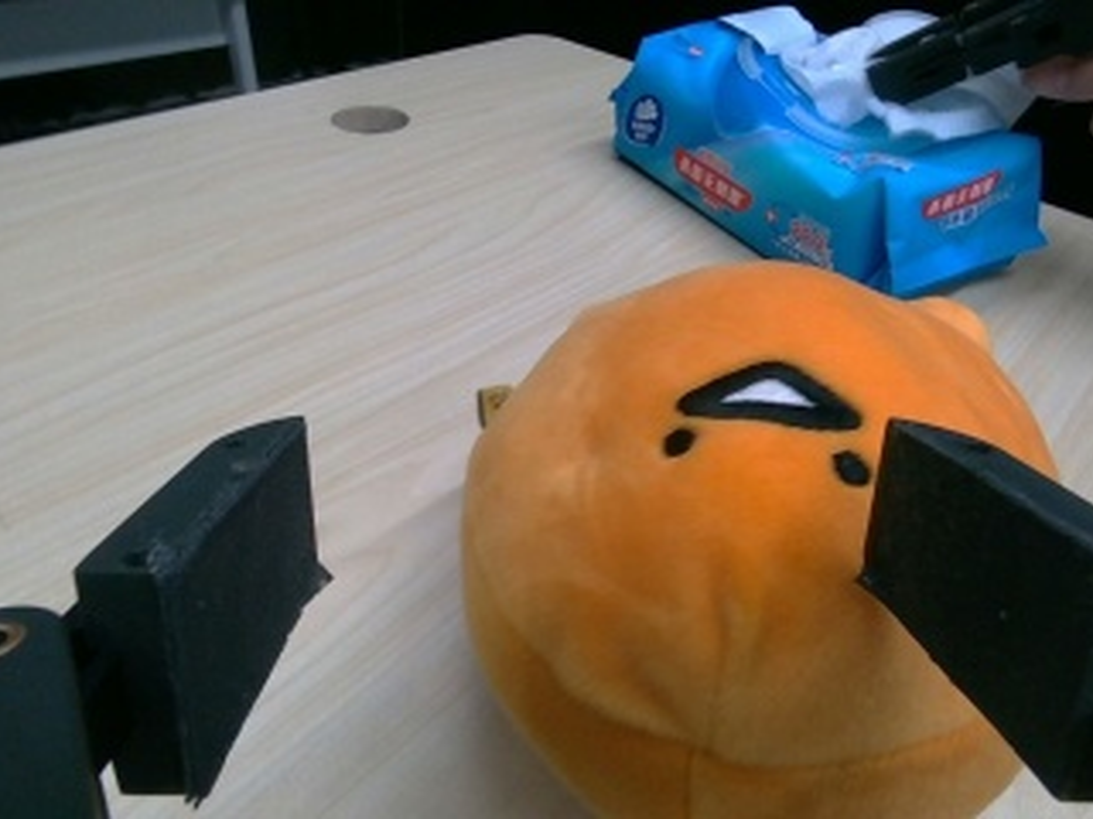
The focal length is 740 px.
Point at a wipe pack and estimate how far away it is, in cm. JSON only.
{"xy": [876, 189], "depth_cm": 31.3}
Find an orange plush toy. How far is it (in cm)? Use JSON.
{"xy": [718, 691], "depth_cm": 11.3}
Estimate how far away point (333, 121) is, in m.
0.467
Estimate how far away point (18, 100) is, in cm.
188.9
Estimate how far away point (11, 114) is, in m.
1.889
